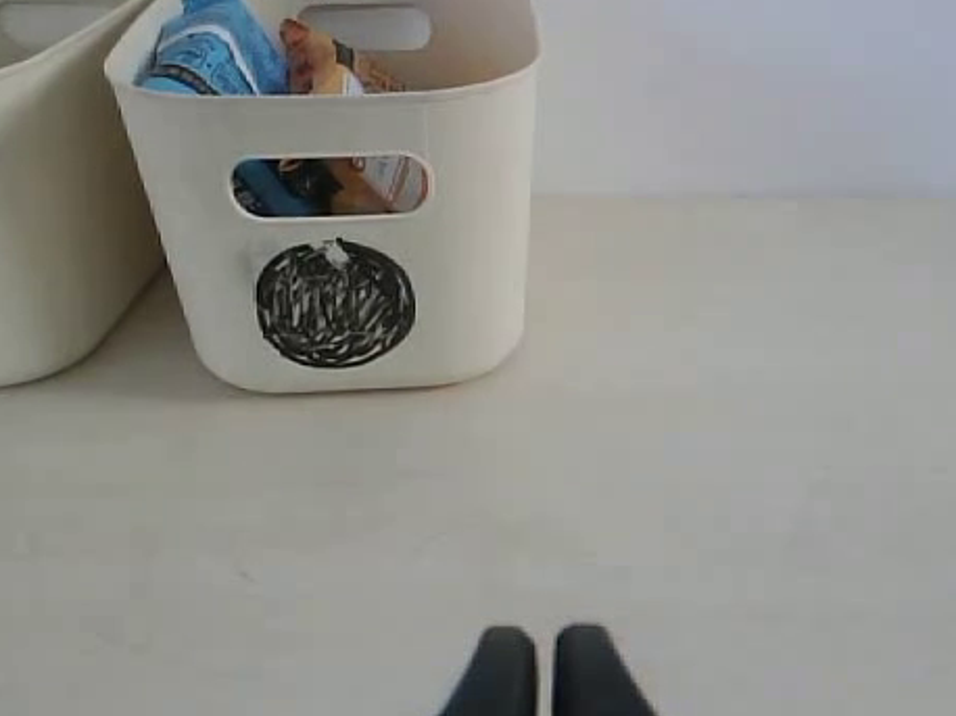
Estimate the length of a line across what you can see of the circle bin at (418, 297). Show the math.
Actual size: about 15.7 cm
Edge pixels: (145, 178), (529, 178)
Size in pixels = 529 - 145 = 384 px
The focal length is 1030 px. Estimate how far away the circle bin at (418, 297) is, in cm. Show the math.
Depth = focal length * actual size / size in pixels = 1030 * 15.7 / 384 = 42.1 cm
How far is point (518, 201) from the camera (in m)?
0.453
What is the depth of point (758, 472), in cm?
43.5
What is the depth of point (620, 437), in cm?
45.6
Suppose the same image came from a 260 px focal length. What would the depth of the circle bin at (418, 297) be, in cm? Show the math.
Depth = focal length * actual size / size in pixels = 260 * 15.7 / 384 = 10.6 cm
